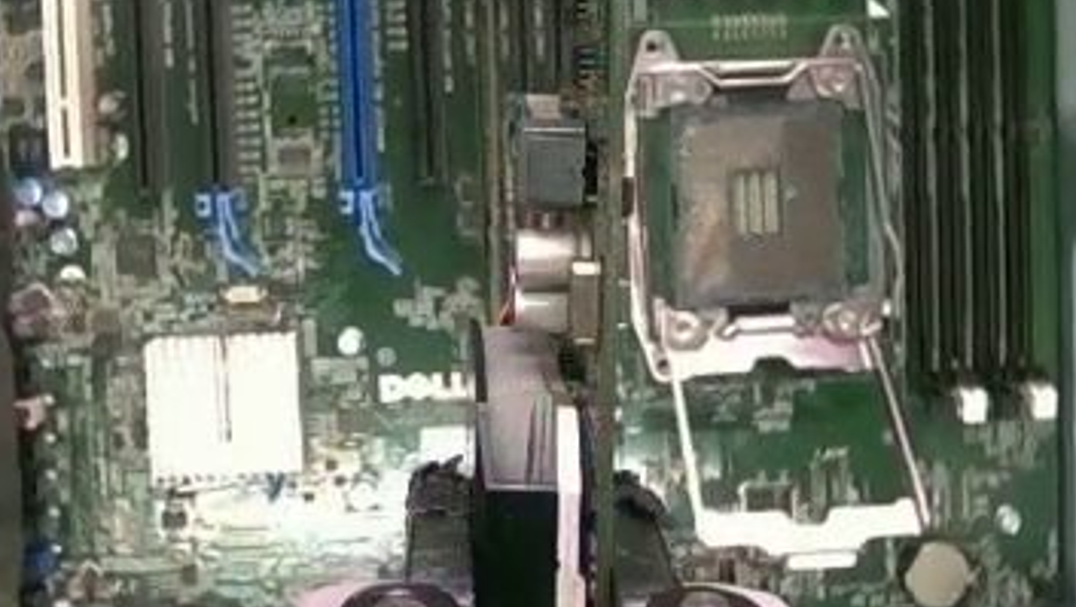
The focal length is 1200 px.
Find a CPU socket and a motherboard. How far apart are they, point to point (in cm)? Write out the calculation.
CPU socket: at (757, 233), depth ≈ 35.3 cm
Motherboard: at (269, 50), depth ≈ 35.0 cm
Gap across the image ≈ 15.3 cm
Depth gap = 35.3 - 35.0 = 0.3 cm
Distance = √(gap across the image² + depth gap²) = √(15.3² + 0.3²) = 15.3 cm
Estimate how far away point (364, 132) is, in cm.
34.1
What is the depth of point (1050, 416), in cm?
34.1
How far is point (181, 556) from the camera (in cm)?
35.5
